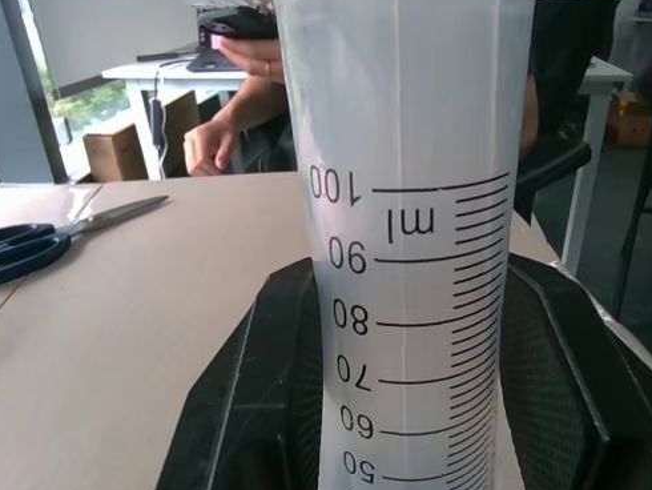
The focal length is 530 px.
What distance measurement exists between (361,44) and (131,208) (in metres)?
0.433

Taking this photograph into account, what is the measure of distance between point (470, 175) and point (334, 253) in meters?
0.022

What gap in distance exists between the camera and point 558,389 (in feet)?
0.209

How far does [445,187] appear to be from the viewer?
6.7cm

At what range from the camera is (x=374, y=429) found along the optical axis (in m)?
0.084

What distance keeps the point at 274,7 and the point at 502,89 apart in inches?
1.25

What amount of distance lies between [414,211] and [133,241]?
384 millimetres

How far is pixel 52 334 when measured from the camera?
31.3 centimetres

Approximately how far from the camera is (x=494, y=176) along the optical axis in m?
0.069

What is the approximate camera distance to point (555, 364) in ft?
0.214

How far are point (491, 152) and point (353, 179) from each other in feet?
0.060

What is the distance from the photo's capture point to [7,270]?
36.4cm

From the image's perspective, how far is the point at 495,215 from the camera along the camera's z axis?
7.1 cm

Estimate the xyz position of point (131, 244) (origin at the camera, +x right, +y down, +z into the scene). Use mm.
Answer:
(-149, 0, 413)

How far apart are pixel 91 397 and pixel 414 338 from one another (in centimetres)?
23.9

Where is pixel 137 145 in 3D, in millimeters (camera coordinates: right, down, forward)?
(-444, -234, 1267)

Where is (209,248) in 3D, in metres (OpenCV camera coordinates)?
(-0.088, 0.003, 0.406)

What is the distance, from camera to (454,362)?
78mm
